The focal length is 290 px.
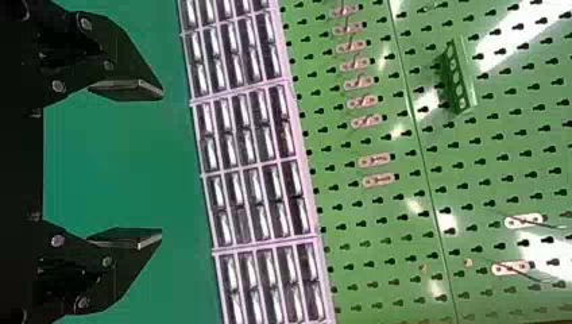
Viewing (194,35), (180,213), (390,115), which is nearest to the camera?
(180,213)

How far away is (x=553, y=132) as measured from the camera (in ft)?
2.16

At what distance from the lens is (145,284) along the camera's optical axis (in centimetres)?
43.8

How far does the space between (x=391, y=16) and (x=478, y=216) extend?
533mm

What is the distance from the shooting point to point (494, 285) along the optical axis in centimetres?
66.1

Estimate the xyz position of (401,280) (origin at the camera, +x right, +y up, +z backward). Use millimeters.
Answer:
(273, -277, -695)

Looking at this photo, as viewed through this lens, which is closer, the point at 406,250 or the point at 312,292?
the point at 312,292

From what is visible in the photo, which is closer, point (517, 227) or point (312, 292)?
point (312, 292)

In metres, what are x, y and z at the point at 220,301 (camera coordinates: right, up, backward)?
(-0.140, -0.287, -0.606)

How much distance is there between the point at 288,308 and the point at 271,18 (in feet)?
2.00

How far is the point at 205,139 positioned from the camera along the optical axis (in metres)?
0.63

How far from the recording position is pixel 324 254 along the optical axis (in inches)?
28.54

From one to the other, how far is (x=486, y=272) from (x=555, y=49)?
0.54 m

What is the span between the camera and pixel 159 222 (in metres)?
0.49

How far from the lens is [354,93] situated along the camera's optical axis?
74.0 centimetres

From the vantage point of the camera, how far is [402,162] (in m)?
0.71

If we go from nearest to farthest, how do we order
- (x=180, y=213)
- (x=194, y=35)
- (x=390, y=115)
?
(x=180, y=213)
(x=194, y=35)
(x=390, y=115)

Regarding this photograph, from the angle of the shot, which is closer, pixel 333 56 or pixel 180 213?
pixel 180 213

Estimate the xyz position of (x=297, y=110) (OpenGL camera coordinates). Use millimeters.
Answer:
(25, 139, -740)

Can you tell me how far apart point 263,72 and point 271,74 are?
0.059 feet

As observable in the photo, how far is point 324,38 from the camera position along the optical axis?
2.502 ft

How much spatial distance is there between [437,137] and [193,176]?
57.5cm

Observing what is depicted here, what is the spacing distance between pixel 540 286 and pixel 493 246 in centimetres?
12.8
